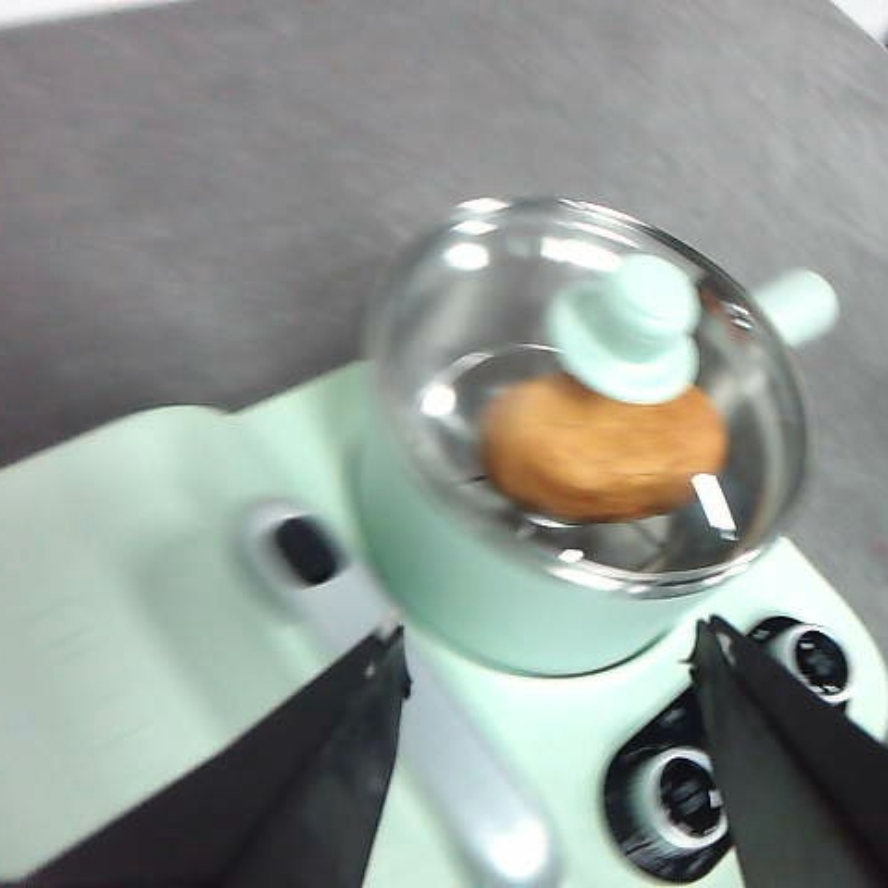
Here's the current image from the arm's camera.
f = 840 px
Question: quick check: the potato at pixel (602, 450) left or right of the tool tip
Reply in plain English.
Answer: I'd say right.

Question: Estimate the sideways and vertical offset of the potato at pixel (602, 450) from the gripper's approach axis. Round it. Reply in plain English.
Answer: Move 2 cm right and 3 cm down.

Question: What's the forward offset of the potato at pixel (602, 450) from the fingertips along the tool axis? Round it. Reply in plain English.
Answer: 16 cm.

